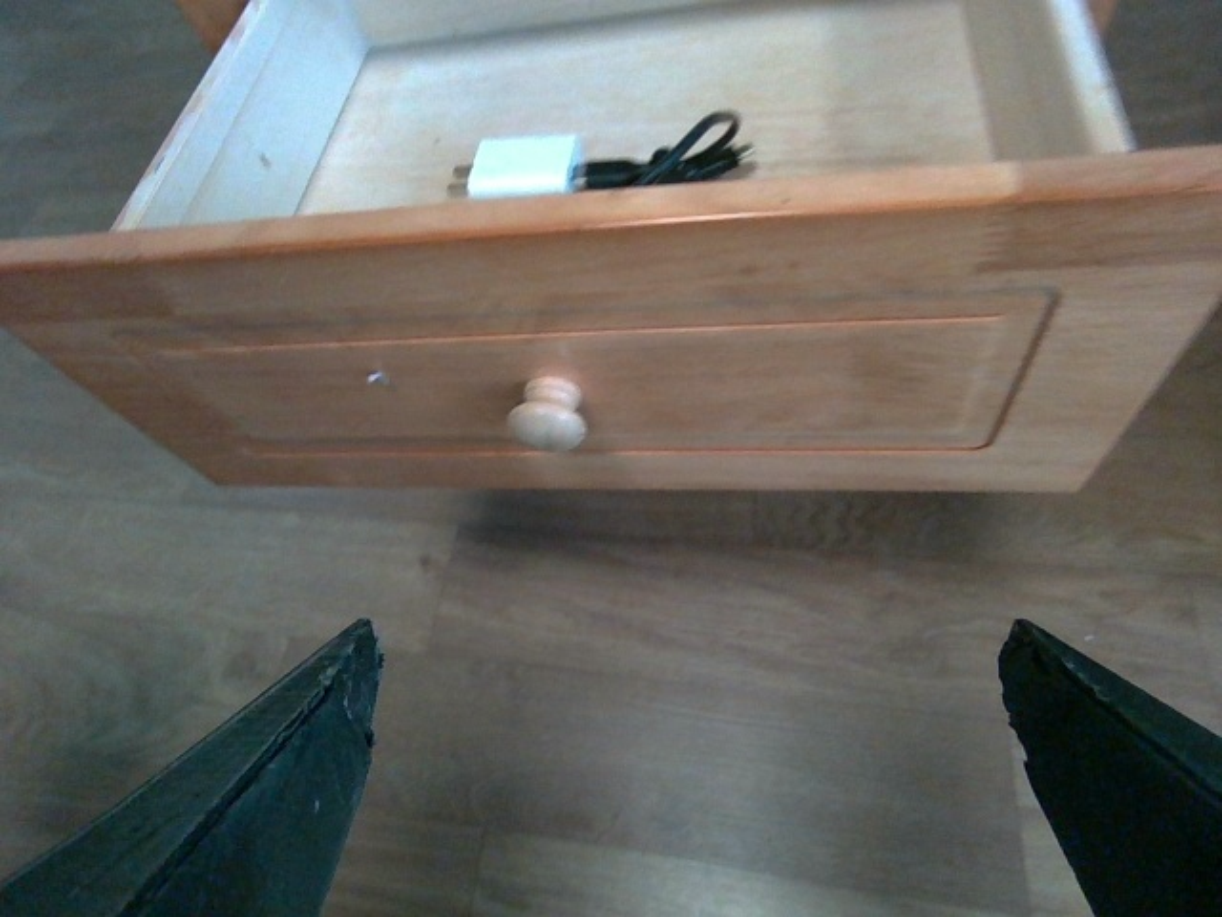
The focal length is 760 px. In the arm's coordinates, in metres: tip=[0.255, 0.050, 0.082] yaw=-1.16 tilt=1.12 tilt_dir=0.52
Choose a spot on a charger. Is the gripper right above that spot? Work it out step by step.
Charger: pixel (524, 165)
Spot straight below the gripper: (773, 896)
Error right in the image ≈ -0.075 m
Error up in the image ≈ 0.268 m
Image right, in the arm's axes = (cos(yaw), sin(yaw)) = (cos(-1.16), sin(-1.16)) = (0.399, -0.917)
Image up, in the arm's axes = (-sin(yaw), cos(yaw)) = (0.917, 0.399)
Move = error right × image right + error up × image up = -0.075 × (0.399, -0.917) + 0.268 × (0.917, 0.399) = (0.216, 0.176) m
Goal = tip + move = (0.255, 0.050) + (0.216, 0.176) = (0.471, 0.226) m
Distance to move = √(0.216² + 0.176²) = 0.279 m
Lined up (within 0.02 m)? 0.279 ≥ 0.02, so no
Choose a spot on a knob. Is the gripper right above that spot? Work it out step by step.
Knob: pixel (547, 417)
Spot straight below the gripper: (773, 896)
Error right in the image ≈ -0.049 m
Error up in the image ≈ 0.110 m
Image right, in the arm's axes = (cos(yaw), sin(yaw)) = (cos(-1.16), sin(-1.16)) = (0.399, -0.917)
Image up, in the arm's axes = (-sin(yaw), cos(yaw)) = (0.917, 0.399)
Move = error right × image right + error up × image up = -0.049 × (0.399, -0.917) + 0.110 × (0.917, 0.399) = (0.081, 0.089) m
Goal = tip + move = (0.255, 0.050) + (0.081, 0.089) = (0.336, 0.139) m
Distance to move = √(0.081² + 0.089²) = 0.120 m
Lined up (within 0.02 m)? 0.120 ≥ 0.02, so no
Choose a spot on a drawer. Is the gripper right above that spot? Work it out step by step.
Drawer: pixel (766, 384)
Spot straight below the gripper: (773, 896)
Error right in the image ≈ 0.020 m
Error up in the image ≈ 0.118 m
Image right, in the arm's axes = (cos(yaw), sin(yaw)) = (cos(-1.16), sin(-1.16)) = (0.399, -0.917)
Image up, in the arm's axes = (-sin(yaw), cos(yaw)) = (0.917, 0.399)
Move = error right × image right + error up × image up = 0.020 × (0.399, -0.917) + 0.118 × (0.917, 0.399) = (0.116, 0.029) m
Goal = tip + move = (0.255, 0.050) + (0.116, 0.029) = (0.371, 0.079) m
Distance to move = √(0.116² + 0.029²) = 0.120 m
Lined up (within 0.02 m)? 0.120 ≥ 0.02, so no
